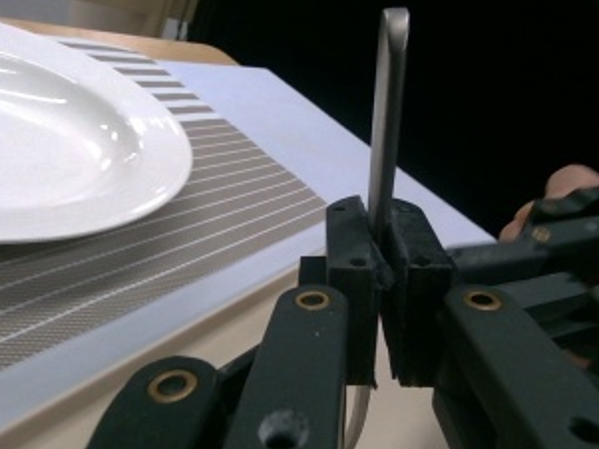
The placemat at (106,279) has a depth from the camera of 22.5 cm.
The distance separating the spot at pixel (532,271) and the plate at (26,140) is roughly 28.5 cm.
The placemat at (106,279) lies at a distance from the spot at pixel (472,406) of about 19.9 cm.
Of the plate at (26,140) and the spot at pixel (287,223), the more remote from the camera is the spot at pixel (287,223).
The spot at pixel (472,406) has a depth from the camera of 7.2 cm.
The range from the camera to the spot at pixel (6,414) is 16.2 cm.
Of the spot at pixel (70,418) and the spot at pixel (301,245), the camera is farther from the spot at pixel (301,245).
